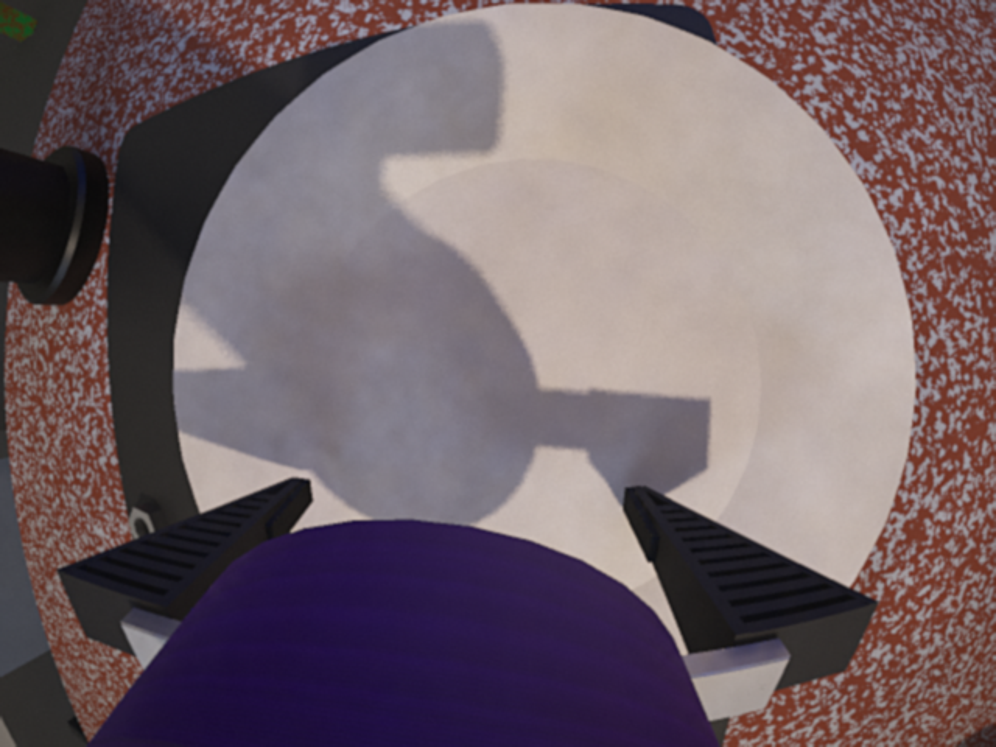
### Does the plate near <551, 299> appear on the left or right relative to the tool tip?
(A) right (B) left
A

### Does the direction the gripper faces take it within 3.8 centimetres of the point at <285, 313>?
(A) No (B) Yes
A

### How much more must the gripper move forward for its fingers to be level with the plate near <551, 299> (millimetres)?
15 millimetres

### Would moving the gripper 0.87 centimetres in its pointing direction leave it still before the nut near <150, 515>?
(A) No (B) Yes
B

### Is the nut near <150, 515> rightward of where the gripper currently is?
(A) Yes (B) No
B

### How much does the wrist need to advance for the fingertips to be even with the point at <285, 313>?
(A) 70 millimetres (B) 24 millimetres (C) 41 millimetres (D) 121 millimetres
B

